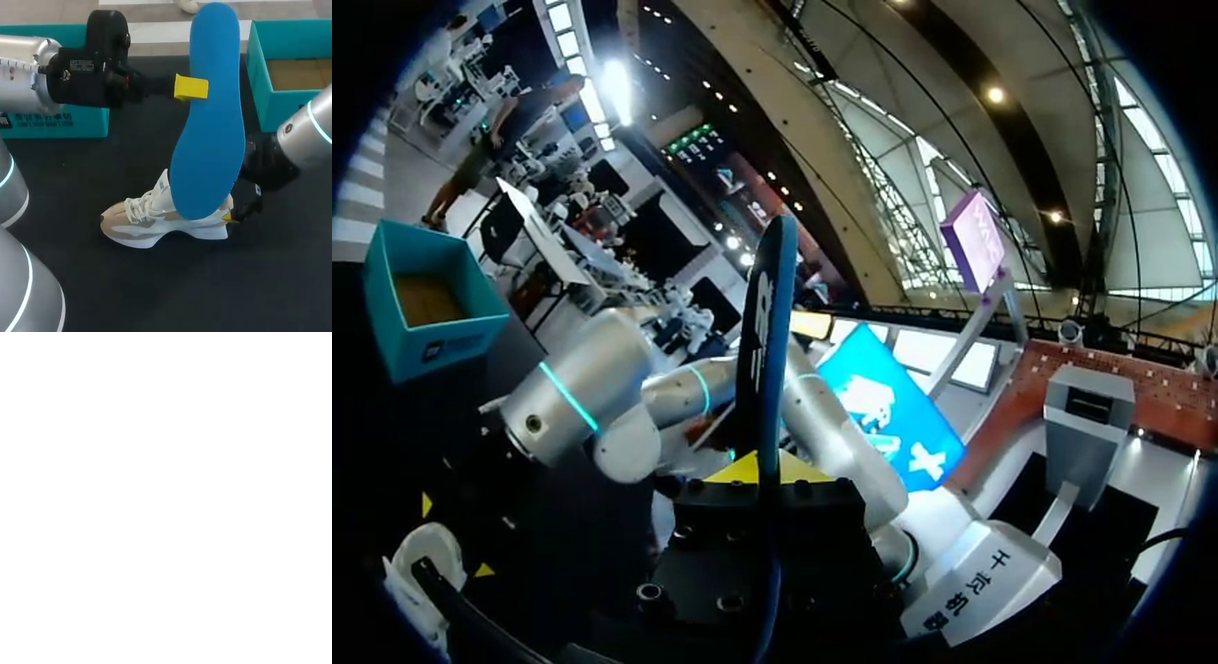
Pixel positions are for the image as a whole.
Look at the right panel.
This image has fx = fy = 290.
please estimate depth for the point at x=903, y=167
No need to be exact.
4.6 m.
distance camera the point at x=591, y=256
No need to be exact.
2.7 m.
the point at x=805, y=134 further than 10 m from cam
Nope.
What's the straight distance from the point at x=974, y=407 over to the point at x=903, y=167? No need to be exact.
4.7 m.
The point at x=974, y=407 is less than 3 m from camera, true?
Yep.
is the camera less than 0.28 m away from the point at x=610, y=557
Nope.
